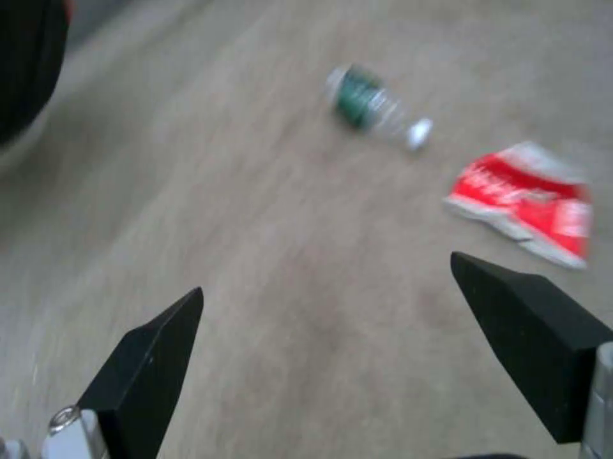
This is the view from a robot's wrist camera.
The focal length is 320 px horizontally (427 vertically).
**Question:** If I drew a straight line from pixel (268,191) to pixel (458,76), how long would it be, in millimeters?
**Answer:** 404

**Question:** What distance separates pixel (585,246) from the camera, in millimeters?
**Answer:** 401

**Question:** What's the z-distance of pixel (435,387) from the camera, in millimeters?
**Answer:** 330

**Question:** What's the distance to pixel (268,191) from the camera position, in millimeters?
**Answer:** 477

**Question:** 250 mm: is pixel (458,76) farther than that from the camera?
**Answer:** Yes

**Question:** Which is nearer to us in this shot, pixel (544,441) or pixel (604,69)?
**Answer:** pixel (544,441)

